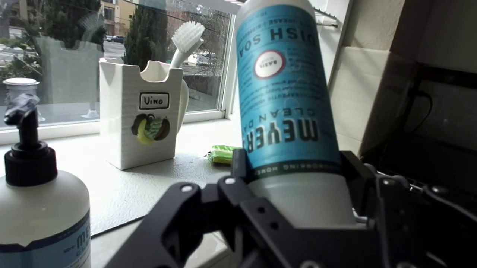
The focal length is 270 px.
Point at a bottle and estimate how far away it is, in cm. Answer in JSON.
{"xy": [288, 135], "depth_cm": 13.9}
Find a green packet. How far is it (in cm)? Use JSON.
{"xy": [219, 155], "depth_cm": 53.9}
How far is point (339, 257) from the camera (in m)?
0.08
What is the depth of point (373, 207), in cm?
11.6
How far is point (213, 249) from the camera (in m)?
0.33
